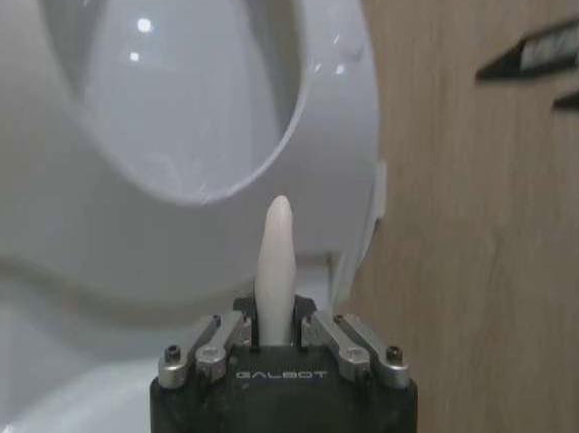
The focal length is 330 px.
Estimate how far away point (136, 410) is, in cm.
23.8
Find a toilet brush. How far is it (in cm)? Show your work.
Position in the image: (278, 261)
Opposite edges: (256, 269), (296, 272)
Span in pixels = √((296 − 256)² + (272 − 269)²) = 40 px
Physical span ≈ 2.2 cm
Depth = focal length × physical span ÷ span in pixels = 330 × 2.2 ÷ 40 = 18.2 cm
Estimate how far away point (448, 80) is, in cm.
56.0
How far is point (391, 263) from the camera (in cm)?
65.1
